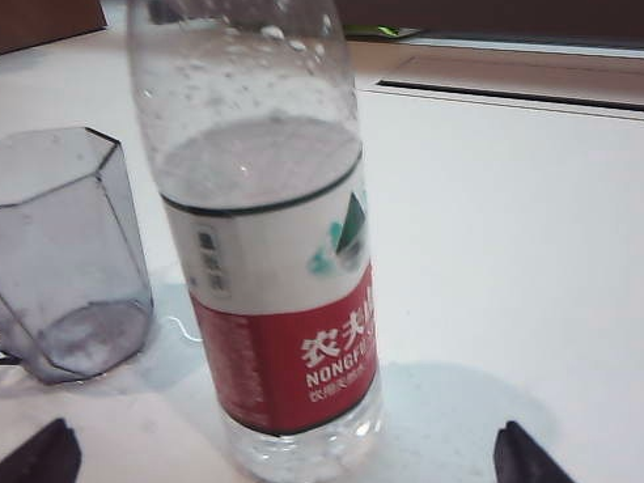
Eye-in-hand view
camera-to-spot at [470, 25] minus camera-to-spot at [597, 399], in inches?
15.9

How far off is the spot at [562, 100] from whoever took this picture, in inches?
20.1

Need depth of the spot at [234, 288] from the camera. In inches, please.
6.7

